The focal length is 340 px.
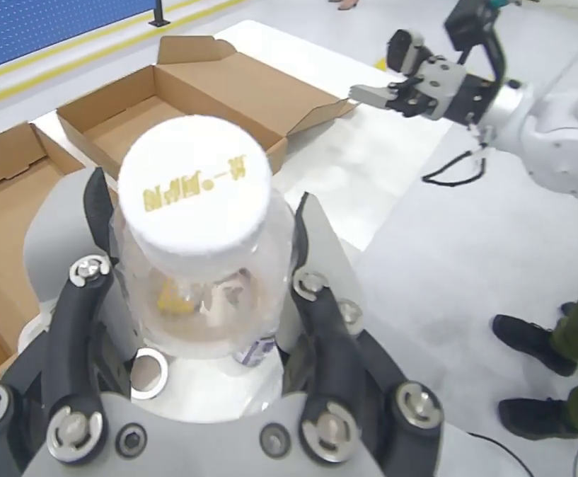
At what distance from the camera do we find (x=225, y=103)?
0.545 m

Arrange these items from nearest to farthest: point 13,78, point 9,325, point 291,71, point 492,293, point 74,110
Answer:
point 9,325 < point 74,110 < point 291,71 < point 492,293 < point 13,78

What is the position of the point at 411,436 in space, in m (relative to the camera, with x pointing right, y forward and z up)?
(0.024, 0.076, -0.039)

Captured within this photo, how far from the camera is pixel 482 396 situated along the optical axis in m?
1.215

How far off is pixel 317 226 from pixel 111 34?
306.8 cm

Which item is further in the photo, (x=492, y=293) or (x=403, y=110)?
(x=492, y=293)

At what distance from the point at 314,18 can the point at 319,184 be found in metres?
3.127

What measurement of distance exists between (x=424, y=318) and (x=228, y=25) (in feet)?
8.964

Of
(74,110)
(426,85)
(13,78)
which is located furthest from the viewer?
(13,78)

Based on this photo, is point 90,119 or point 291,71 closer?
point 90,119

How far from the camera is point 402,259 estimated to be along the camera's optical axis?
147.5 cm

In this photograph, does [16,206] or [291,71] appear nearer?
[16,206]

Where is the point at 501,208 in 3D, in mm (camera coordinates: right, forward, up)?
(975, 1758, 145)

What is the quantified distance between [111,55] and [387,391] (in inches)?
110.09

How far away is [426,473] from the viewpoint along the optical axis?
0.073 m

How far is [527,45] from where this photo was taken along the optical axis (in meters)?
3.021

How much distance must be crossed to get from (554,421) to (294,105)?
1169 millimetres

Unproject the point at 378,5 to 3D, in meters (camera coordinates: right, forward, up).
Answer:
(0.922, 3.351, 2.322)

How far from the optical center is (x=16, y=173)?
17.62 inches

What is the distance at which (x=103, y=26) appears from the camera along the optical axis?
2172mm

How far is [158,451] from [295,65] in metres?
0.857

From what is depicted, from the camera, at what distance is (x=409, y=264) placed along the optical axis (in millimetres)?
1470

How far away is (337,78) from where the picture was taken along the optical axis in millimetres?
780
